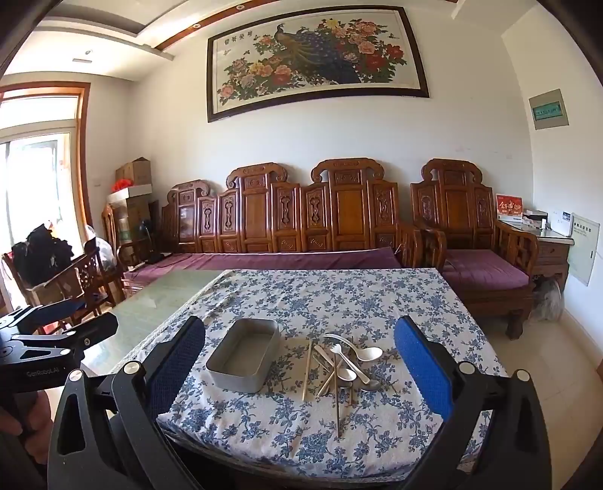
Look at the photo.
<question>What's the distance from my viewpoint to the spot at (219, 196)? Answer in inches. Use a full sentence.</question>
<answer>The spot at (219, 196) is at a depth of 72.1 inches.</answer>
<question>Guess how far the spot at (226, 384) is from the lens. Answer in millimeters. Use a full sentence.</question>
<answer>The camera sees the spot at (226, 384) at a depth of 413 millimeters.</answer>
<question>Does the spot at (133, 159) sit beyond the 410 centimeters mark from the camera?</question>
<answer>No</answer>
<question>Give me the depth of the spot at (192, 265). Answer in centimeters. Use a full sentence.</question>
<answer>Along the camera's viewing axis, the spot at (192, 265) is 157.8 centimeters out.</answer>
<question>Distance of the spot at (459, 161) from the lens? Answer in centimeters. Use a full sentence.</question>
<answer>The spot at (459, 161) has a depth from the camera of 131.2 centimeters.</answer>
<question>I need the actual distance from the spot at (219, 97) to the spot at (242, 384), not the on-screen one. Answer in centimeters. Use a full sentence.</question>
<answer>Taking depth into account, the spot at (219, 97) and the spot at (242, 384) are 209.5 centimeters apart.</answer>
